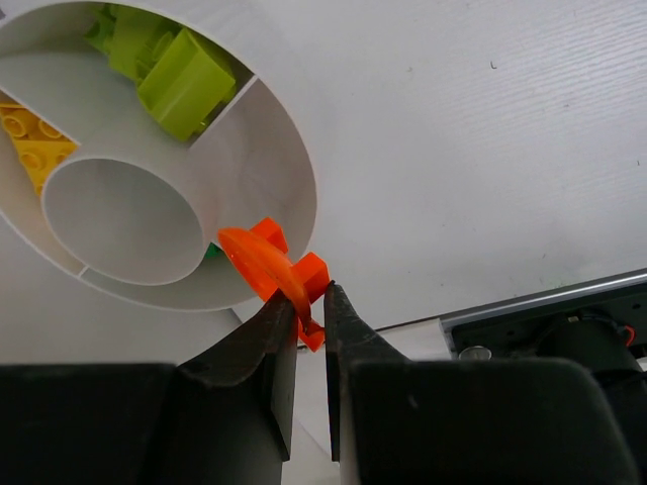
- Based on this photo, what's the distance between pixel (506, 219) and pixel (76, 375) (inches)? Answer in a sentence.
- The distance of pixel (506, 219) from pixel (76, 375) is about 11.5 in.
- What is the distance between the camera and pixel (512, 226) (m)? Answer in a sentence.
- The depth of pixel (512, 226) is 0.286 m.
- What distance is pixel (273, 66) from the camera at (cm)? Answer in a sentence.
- In camera coordinates, pixel (273, 66) has a depth of 15.5 cm.
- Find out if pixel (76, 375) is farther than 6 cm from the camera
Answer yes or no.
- no
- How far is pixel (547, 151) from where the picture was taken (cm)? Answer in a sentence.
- In this image, the depth of pixel (547, 151) is roughly 24.8 cm.
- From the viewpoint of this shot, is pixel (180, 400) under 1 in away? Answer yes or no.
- no
